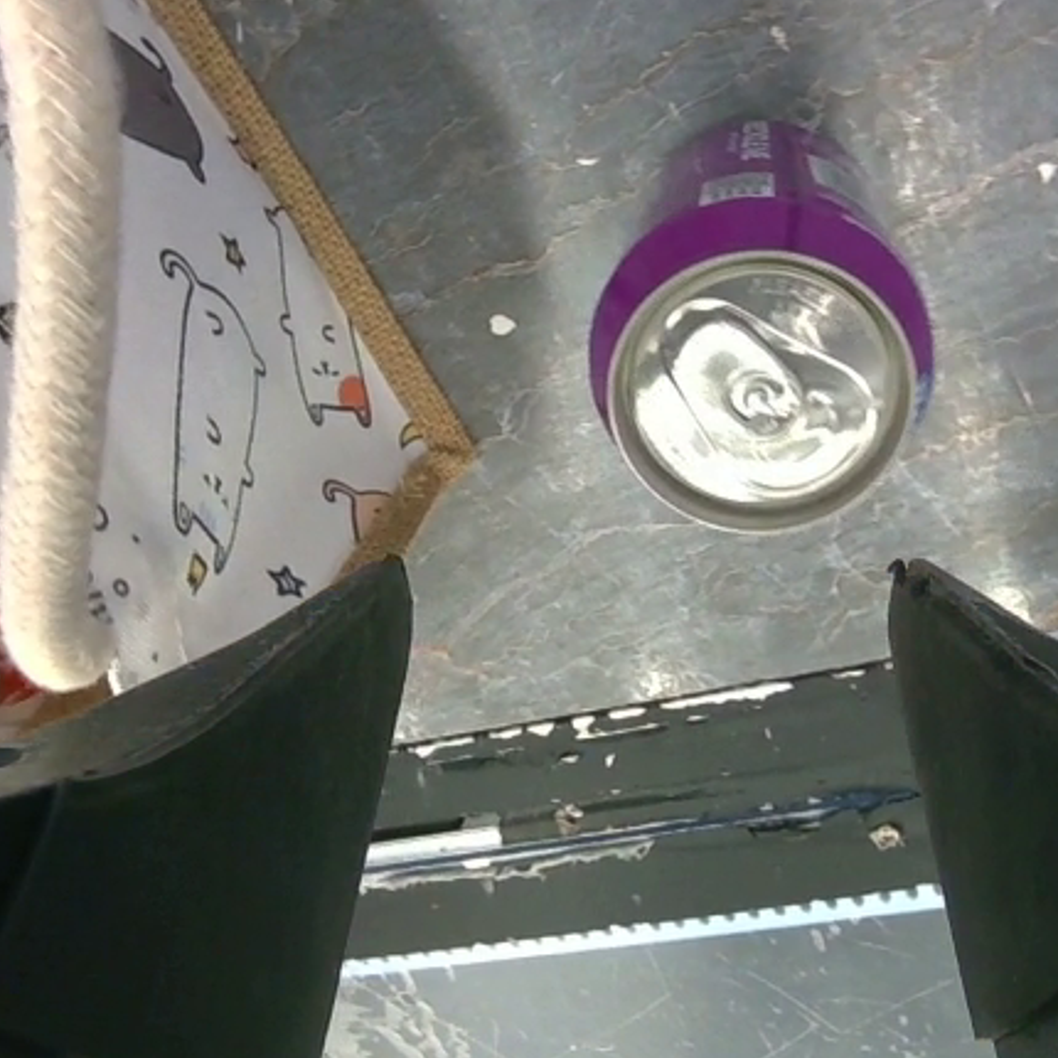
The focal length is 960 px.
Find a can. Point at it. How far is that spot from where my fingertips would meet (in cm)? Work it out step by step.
Where the fingertips would meet: at (646, 594), depth ≈ 14.9 cm
Can: at (761, 335), depth ≈ 16.5 cm
Ahead = object depth - fingertip depth = 16.5 - 14.9 = 1.6 cm
Right of the fingertips ≈ 1.9 cm
Down from the fingertips ≈ -4.3 cm
Distance = √(ahead² + right² + down²) = √(1.6² + 1.9² + (-4.3)²) = 5.0 cm
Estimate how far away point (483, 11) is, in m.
0.247
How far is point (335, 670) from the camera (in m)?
0.115
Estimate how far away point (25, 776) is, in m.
0.071
